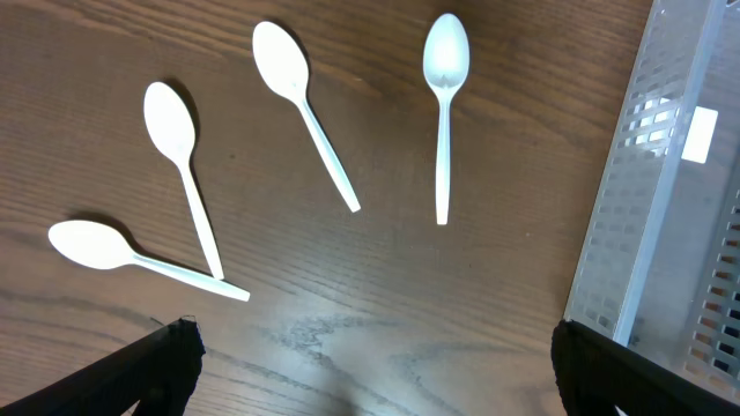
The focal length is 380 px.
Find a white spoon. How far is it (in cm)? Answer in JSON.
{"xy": [168, 119], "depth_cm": 30.6}
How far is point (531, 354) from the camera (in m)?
0.32
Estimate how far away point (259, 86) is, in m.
0.31
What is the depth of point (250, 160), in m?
0.32
